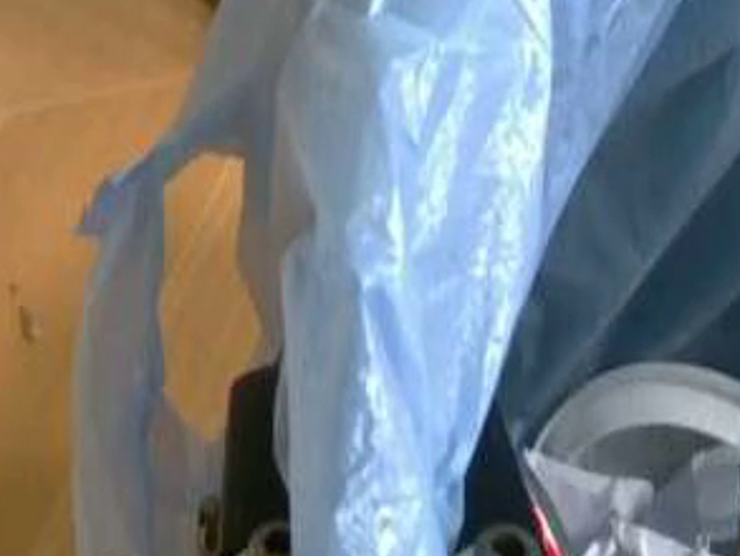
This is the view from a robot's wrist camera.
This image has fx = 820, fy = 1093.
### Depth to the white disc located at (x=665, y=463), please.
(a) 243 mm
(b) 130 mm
a

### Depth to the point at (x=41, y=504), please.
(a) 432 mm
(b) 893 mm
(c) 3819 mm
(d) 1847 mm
a

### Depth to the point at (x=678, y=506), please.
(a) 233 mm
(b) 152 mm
a

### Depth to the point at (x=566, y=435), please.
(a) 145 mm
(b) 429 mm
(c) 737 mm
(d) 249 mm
d

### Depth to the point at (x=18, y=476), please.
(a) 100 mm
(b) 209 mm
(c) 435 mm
c

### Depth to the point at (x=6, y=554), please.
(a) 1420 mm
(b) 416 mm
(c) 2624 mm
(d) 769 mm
b

